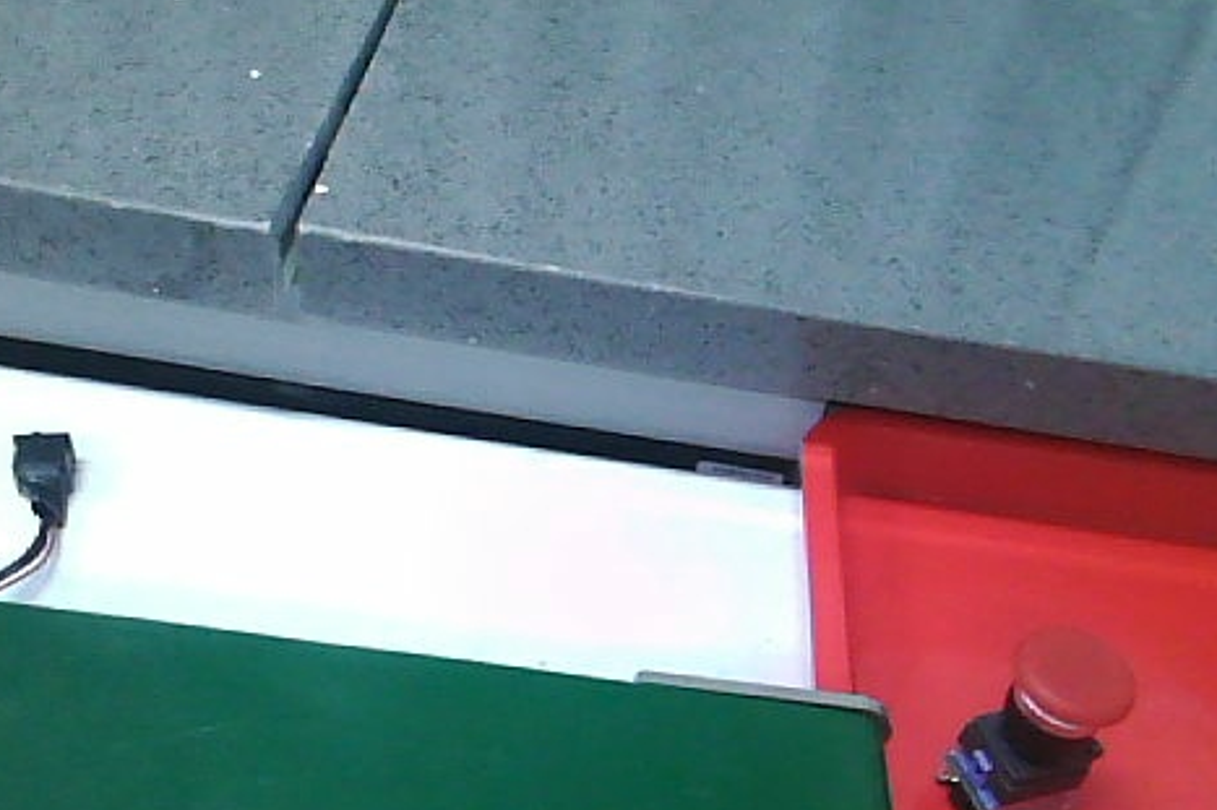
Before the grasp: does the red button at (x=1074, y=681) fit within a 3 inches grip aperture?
yes

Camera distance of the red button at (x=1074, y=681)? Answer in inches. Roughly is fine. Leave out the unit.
16

